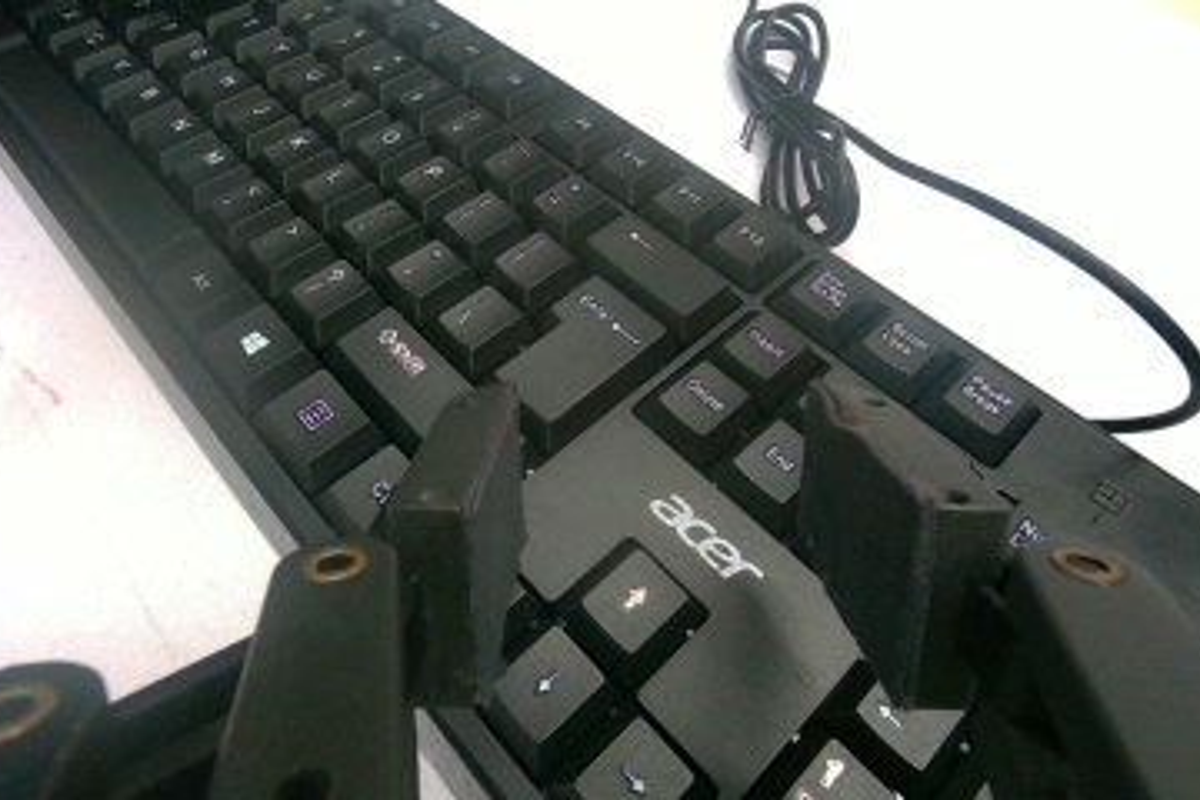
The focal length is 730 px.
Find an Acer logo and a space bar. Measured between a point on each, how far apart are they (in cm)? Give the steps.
Acer logo: pixel (671, 508), depth ≈ 13.2 cm
Space bar: pixel (141, 218), depth ≈ 17.1 cm
Gap across the image ≈ 13.7 cm
Depth gap = 17.1 − 13.2 = 3.9 cm
Total distance = √(gap across the image² + depth gap²) = √(13.7² + 3.9²) = 14.2 cm
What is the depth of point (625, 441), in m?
0.140
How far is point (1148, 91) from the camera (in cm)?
25.4
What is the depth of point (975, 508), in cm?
6.8
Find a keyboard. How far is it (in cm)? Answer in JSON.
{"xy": [381, 225], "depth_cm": 16.6}
